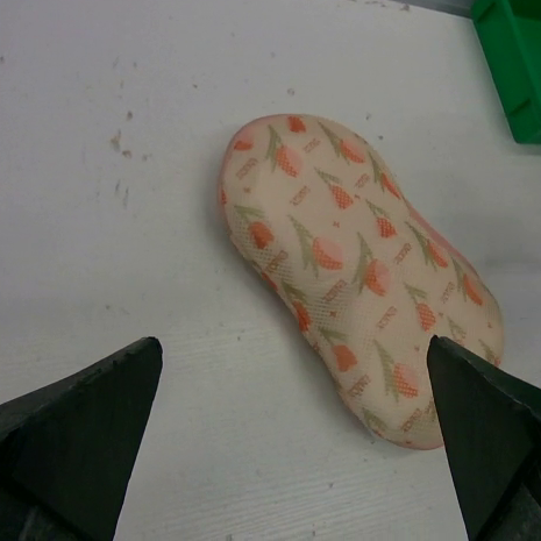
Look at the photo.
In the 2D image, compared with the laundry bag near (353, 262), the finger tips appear lower.
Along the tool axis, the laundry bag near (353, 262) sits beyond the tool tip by 6 in.
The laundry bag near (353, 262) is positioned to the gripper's right.
